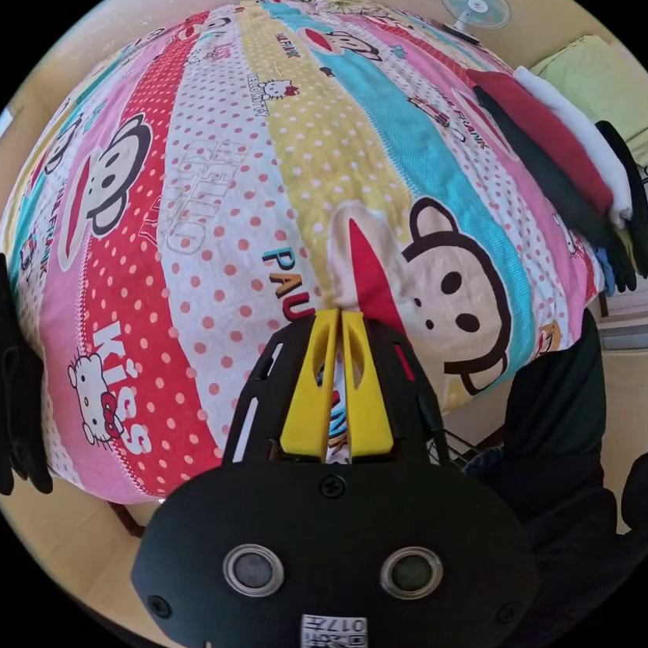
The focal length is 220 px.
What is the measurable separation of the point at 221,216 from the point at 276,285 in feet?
0.33

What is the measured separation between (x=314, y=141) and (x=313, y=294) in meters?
0.21

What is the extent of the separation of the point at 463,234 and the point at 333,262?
0.19 meters

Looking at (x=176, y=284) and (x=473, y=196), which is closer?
(x=176, y=284)

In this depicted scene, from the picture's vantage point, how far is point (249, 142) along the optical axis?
21.7 cm

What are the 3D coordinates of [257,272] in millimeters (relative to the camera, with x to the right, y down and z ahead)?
(-64, -48, 201)

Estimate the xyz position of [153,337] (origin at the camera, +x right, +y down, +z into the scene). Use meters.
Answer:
(-0.173, 0.015, 0.184)

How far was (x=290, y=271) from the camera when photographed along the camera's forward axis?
20.4 cm

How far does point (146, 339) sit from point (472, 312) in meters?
0.36

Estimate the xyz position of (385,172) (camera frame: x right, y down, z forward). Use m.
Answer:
(0.078, -0.198, 0.238)

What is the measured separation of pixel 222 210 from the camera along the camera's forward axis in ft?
0.67

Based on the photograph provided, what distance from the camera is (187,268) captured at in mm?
195

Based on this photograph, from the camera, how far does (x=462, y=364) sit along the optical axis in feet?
0.72

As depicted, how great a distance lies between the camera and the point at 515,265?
0.24 metres

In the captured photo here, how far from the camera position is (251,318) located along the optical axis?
0.644ft

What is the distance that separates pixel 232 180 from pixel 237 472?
271mm

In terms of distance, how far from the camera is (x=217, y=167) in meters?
0.21

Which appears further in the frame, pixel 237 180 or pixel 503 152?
pixel 503 152

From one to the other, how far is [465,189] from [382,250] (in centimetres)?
21.3

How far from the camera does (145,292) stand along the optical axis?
18.9cm

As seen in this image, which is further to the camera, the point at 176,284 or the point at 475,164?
the point at 475,164
